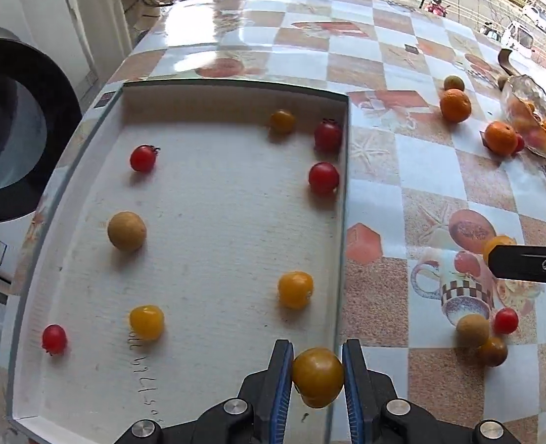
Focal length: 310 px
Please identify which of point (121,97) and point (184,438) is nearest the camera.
Point (184,438).
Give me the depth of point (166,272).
19.4 cm.
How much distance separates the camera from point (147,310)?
16.5 cm.
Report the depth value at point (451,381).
16.2 cm.
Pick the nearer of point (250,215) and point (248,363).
Point (248,363).
